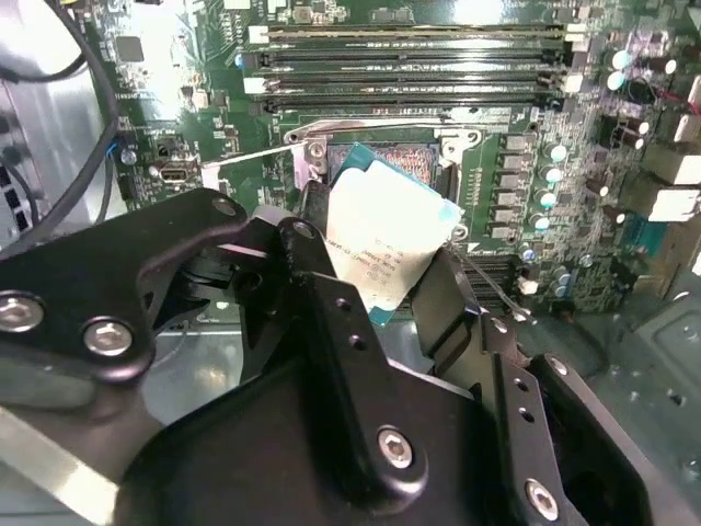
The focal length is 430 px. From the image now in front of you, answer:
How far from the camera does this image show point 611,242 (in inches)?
10.40

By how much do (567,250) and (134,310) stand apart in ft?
0.859

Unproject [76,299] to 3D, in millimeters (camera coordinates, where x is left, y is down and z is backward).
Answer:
(41, 6, -64)

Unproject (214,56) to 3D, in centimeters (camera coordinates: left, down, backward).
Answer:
(6.5, -9.9, -20.8)

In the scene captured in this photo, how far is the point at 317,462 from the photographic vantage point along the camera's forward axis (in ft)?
0.208

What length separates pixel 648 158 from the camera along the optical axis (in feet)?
0.762

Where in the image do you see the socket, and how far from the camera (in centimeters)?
(410, 161), 23.3 centimeters

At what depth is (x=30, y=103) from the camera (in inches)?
8.99

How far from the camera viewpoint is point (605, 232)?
26.1 cm

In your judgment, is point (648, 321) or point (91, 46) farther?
point (648, 321)

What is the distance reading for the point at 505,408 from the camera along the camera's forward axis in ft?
0.275

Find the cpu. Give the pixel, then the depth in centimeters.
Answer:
[389,237], 14.6 centimeters

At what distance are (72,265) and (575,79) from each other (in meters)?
0.217

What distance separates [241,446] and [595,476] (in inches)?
2.97

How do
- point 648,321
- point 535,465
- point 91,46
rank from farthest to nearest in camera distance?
point 648,321 → point 91,46 → point 535,465

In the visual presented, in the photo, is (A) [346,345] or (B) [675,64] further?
(B) [675,64]

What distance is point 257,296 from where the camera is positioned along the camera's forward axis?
0.108 meters

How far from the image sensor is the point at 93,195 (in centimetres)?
25.5

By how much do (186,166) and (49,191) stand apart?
0.094 meters
